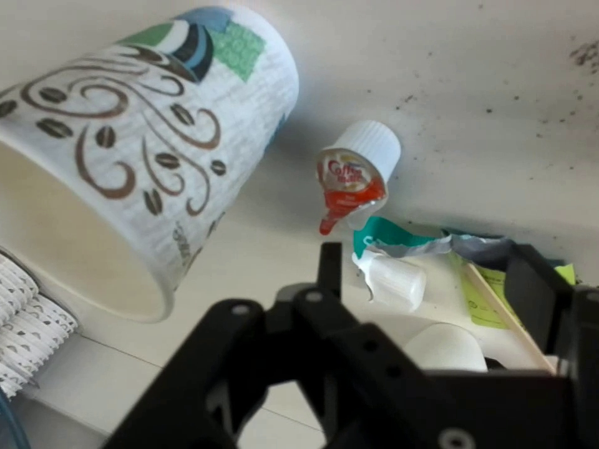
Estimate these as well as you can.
lens-to-surface at (47, 247) distance: 16.6 cm
real distance the surface at (538, 305) to the surface at (566, 109): 7.4 cm
the surface at (538, 305) z distance from camera: 13.3 cm
the surface at (525, 423) distance from lens: 7.9 cm
closer one (the surface at (566, 109), the surface at (364, 334)): the surface at (364, 334)
measured distance the surface at (573, 77) to the surface at (47, 247): 19.0 cm
